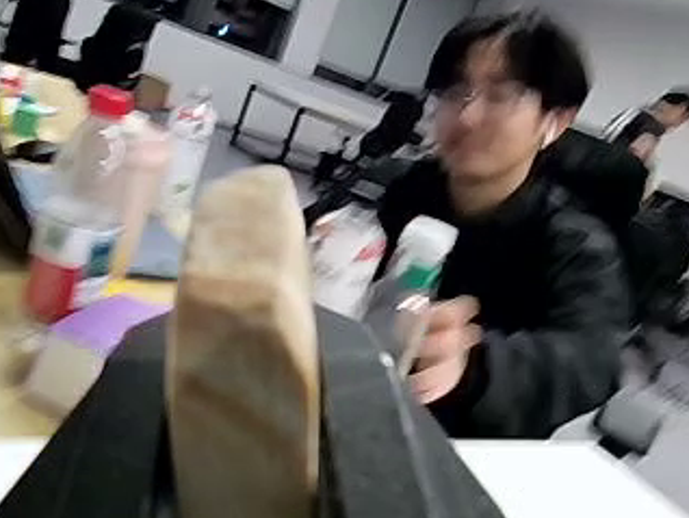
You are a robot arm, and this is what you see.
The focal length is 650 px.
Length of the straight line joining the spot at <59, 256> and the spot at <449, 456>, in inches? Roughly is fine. Approximately 20 inches.
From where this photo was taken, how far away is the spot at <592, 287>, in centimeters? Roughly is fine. Approximately 89 centimeters.
